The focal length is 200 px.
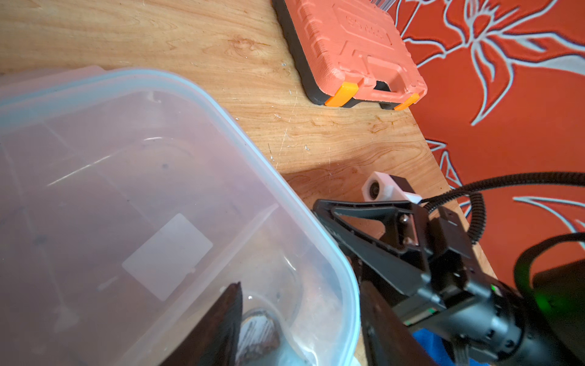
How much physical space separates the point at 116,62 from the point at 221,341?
0.691 feet

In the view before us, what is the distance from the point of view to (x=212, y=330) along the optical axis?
2.66 inches

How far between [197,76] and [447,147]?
539 mm

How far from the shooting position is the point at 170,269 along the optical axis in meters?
0.142

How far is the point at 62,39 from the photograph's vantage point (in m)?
0.154

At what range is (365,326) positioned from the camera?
82mm

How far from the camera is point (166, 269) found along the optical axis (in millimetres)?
140

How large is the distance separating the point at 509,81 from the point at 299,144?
1.457ft

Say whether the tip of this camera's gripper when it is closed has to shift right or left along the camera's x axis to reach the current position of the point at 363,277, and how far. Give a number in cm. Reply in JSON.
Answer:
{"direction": "right", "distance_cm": 5.9}

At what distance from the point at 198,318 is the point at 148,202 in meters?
0.084

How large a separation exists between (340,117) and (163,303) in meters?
0.282

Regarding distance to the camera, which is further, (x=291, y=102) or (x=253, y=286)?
(x=291, y=102)

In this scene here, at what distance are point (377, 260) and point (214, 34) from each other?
0.273 metres

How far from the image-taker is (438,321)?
146 millimetres

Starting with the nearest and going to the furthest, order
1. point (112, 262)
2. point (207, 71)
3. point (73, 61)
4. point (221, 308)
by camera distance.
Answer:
point (221, 308), point (112, 262), point (73, 61), point (207, 71)

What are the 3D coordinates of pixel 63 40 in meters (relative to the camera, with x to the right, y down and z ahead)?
(-0.176, -0.096, 0.154)

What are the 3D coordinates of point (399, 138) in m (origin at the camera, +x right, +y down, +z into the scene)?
(0.193, -0.067, 0.383)

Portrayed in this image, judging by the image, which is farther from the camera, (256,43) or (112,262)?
(256,43)

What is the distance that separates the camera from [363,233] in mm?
163

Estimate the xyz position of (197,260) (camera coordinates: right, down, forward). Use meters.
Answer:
(-0.072, 0.058, 0.152)

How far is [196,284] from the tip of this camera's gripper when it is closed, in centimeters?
9.0

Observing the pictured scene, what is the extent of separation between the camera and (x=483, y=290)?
0.439 feet

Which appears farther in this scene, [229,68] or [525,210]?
[525,210]

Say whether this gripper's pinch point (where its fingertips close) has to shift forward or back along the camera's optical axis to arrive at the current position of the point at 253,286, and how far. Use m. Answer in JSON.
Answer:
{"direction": "forward", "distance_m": 0.068}

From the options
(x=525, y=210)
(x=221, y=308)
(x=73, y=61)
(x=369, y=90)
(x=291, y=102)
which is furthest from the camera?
(x=525, y=210)

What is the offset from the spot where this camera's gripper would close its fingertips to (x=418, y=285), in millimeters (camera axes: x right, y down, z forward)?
(86, 20, 48)

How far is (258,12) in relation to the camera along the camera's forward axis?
29.0 centimetres
